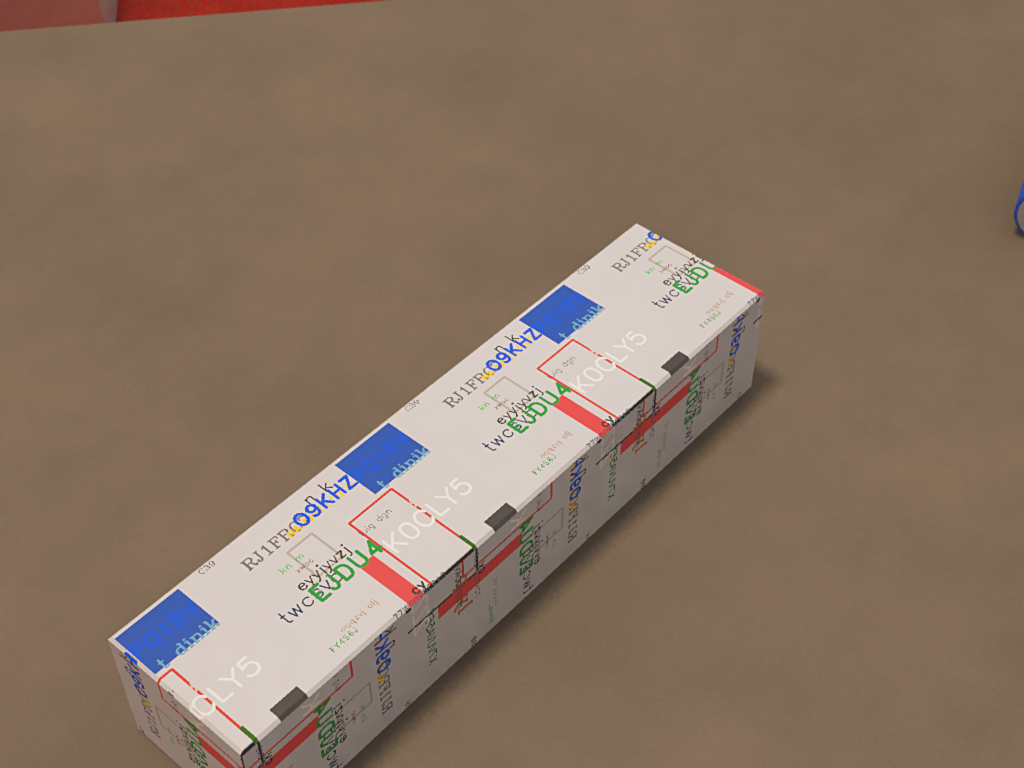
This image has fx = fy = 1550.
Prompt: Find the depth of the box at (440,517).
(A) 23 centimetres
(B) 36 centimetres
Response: (B)

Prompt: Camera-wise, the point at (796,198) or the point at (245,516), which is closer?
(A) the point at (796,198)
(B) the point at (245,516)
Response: (B)

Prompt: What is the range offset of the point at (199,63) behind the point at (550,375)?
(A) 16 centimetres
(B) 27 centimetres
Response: (A)

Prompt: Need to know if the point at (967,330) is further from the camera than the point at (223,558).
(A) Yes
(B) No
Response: (A)

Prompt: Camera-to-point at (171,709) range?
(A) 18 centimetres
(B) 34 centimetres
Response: (B)

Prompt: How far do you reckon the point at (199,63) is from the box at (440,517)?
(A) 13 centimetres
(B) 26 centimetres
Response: (B)

